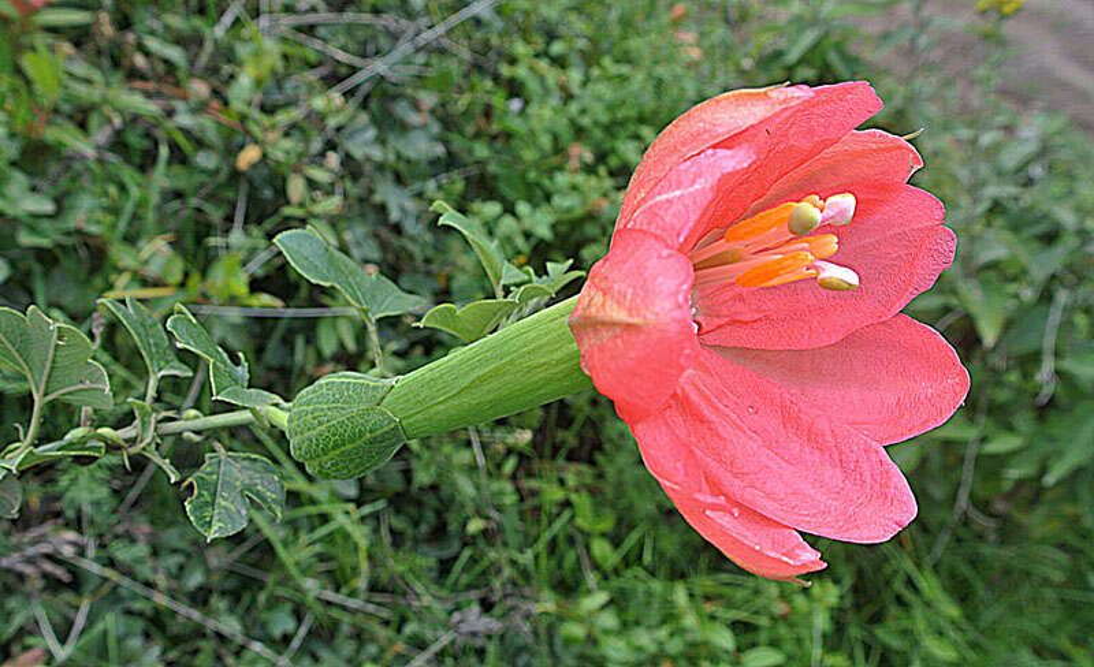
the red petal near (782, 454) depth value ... 19.2cm
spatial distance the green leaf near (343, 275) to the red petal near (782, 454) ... 10.0cm
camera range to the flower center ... 19.9cm
